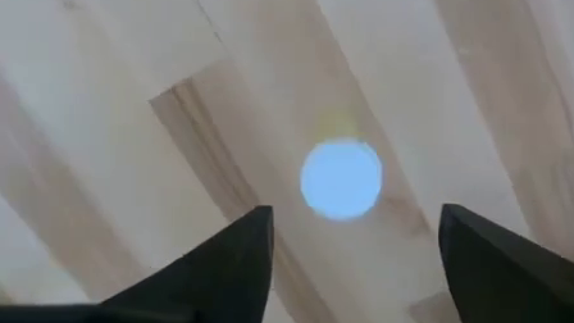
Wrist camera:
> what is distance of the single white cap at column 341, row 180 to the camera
13.0 cm
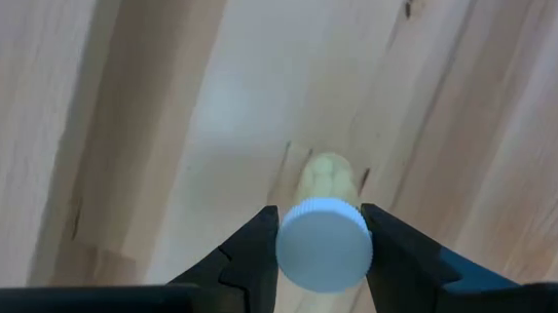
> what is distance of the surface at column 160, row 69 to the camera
14.7 cm
